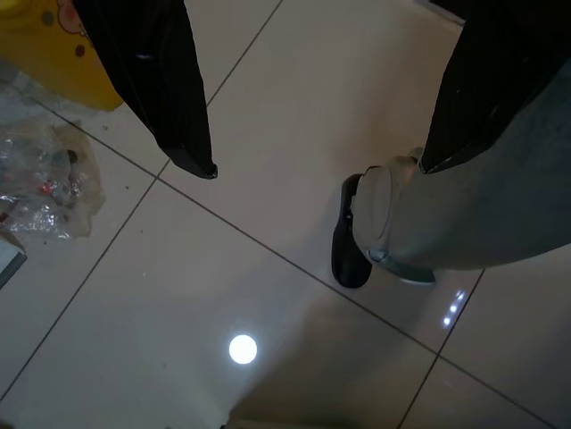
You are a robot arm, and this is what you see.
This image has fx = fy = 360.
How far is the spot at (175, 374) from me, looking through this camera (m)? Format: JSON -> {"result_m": 0.558}
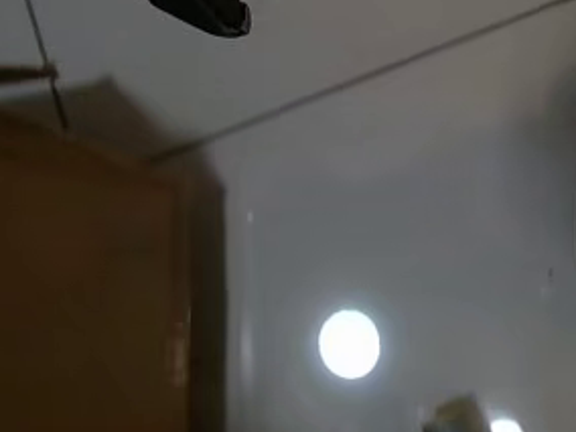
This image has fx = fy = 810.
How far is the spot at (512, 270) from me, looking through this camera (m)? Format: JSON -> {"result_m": 0.584}
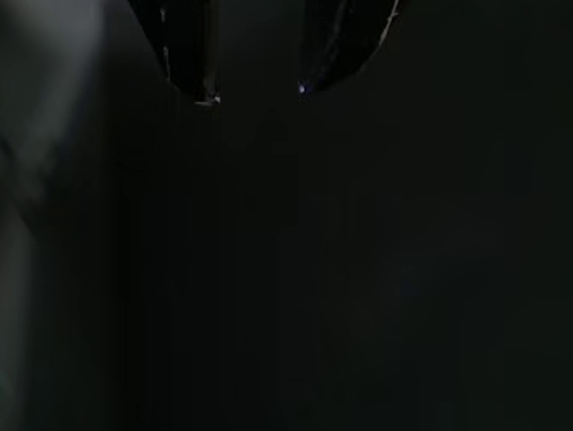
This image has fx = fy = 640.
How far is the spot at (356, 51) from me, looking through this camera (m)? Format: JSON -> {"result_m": 0.094}
